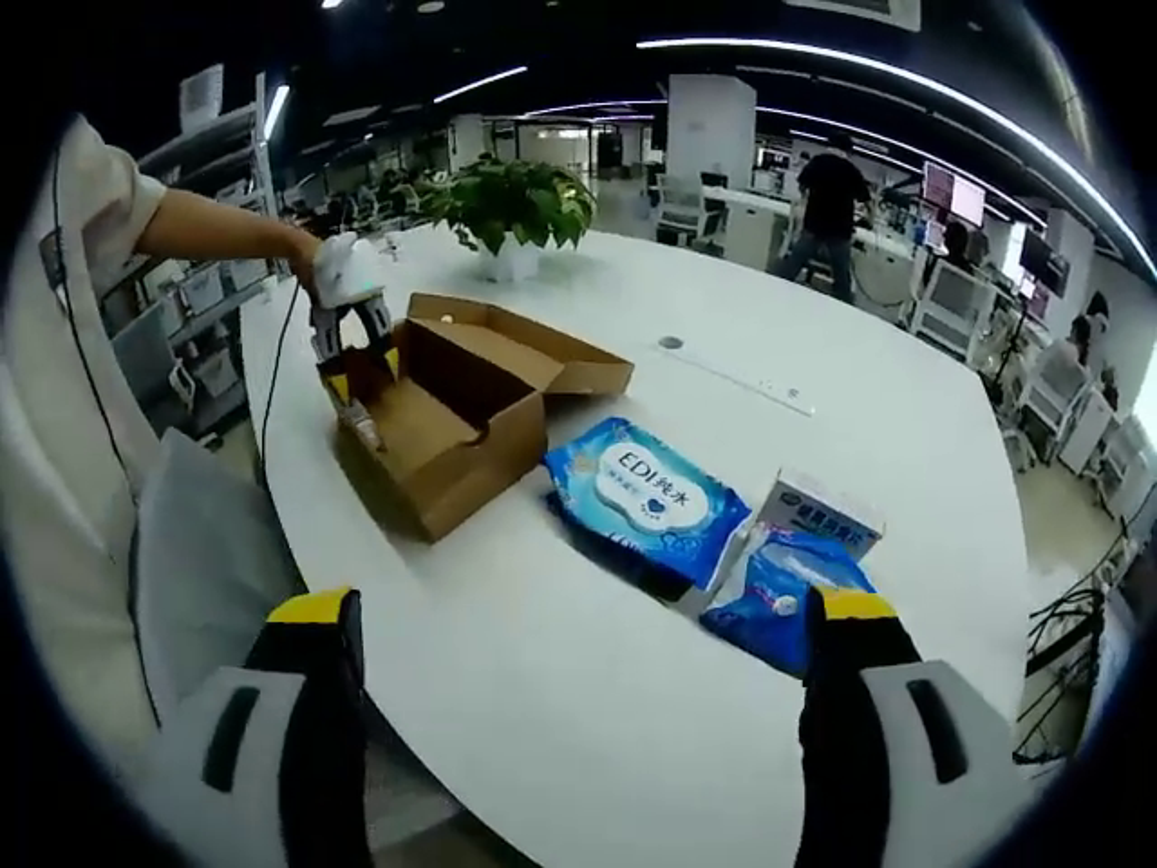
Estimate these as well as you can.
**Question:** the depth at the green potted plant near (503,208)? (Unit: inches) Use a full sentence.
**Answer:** Seen from the camera, the green potted plant near (503,208) lies at a depth of 26.9 inches.

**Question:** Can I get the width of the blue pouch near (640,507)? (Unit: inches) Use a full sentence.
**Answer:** The breadth of the blue pouch near (640,507) is about 4.8 inches.

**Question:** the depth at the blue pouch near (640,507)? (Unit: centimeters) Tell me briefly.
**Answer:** The blue pouch near (640,507) sits 31.2 centimeters from the camera.

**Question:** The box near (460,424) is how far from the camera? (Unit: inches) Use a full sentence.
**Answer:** From where the picture was taken, the box near (460,424) is about 17.8 inches away.

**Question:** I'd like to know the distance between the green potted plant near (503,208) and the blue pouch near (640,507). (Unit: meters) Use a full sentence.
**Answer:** A string stretched from the green potted plant near (503,208) to the blue pouch near (640,507) would measure 0.671 meters.

